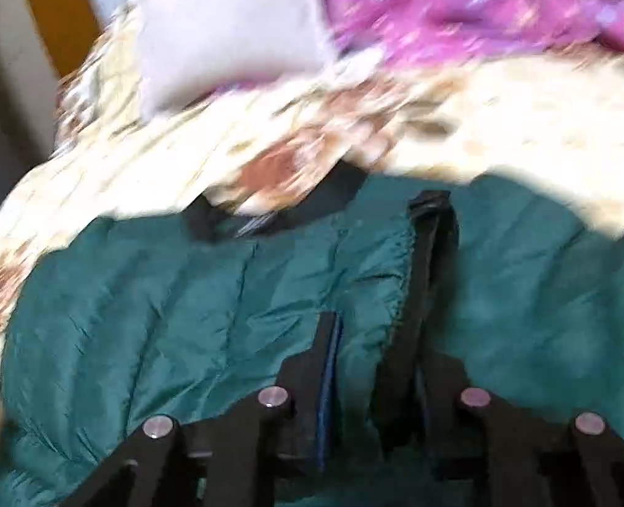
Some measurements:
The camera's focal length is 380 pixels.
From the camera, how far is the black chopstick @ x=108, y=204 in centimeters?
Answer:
I can't spot any black chopstick.
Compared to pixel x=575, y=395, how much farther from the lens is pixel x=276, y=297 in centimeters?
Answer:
6.4 centimetres
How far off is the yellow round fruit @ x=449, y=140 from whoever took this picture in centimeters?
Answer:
The camera can't see the yellow round fruit from here.
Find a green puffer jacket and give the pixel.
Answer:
x=508, y=300
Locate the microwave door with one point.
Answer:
This photo doesn't show any microwave door.
